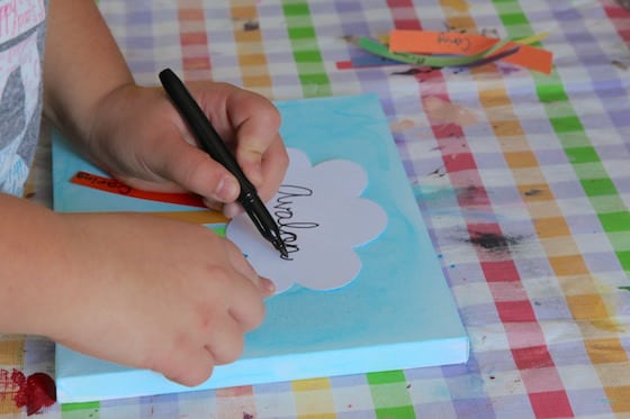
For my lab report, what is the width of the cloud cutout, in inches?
roughly 3.3 inches
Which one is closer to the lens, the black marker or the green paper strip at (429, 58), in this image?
The black marker is the nearer one.
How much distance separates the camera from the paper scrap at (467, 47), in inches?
Depth: 42.3 inches.
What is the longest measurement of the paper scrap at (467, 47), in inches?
It measures roughly 4.5 inches.
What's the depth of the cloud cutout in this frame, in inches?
It's about 34.9 inches away.
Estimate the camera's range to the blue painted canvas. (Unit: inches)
About 32.7 inches from the camera.
